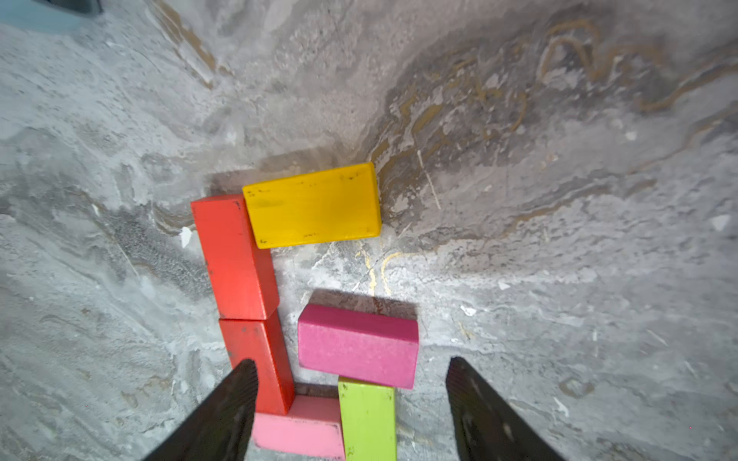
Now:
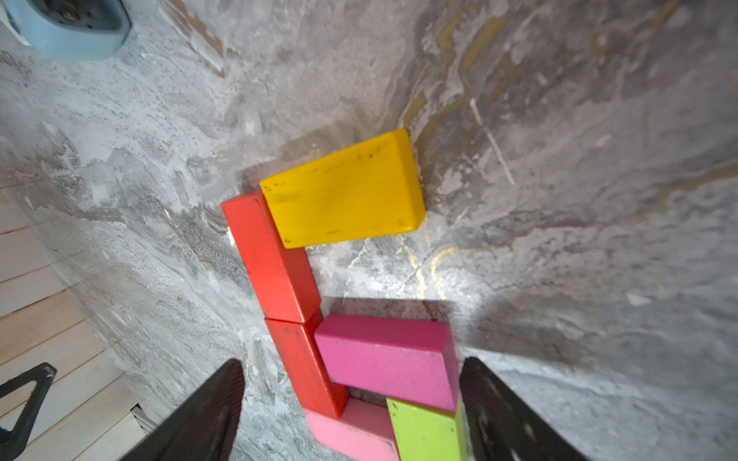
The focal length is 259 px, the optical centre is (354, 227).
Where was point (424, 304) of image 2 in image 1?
[373, 298]
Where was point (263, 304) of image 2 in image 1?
[221, 304]
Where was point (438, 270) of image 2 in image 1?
[386, 269]
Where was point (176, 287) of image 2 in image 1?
[84, 296]
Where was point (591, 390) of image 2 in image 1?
[479, 351]
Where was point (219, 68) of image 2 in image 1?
[207, 80]
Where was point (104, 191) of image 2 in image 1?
out of view
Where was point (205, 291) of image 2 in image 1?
[131, 299]
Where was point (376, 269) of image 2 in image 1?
[336, 269]
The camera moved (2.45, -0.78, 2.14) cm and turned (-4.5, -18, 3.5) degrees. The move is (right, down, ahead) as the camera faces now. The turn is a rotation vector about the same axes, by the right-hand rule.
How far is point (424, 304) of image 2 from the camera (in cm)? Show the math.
Match in image 1: (373, 298)
Lens distortion: small
Without the rotation = (373, 298) rotated by (4.5, 18, -3.5) degrees = (463, 277)
Shift in x = 463 - 424 = 39 px
Pixels from centre = 463 - 354 = 109 px
Depth = (focal length · move right - pixels from centre · move ahead) / shift = (259 · 2.45 - 109 · 2.14) / 39 = (634.55 - 233.26) / 39 = 401.29 / 39 = 10.3 cm
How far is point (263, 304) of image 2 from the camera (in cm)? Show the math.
Match in image 1: (221, 304)
Lens distortion: small
Without the rotation = (221, 304) rotated by (4.5, 18, -3.5) degrees = (317, 281)
Shift in x = 317 - 263 = 54 px
Pixels from centre = 317 - 354 = -37 px
Depth = (focal length · move right - pixels from centre · move ahead) / shift = (259 · 2.45 - (-37) · 2.14) / 54 = (634.55 - (-79.18)) / 54 = 713.73 / 54 = 13.2 cm
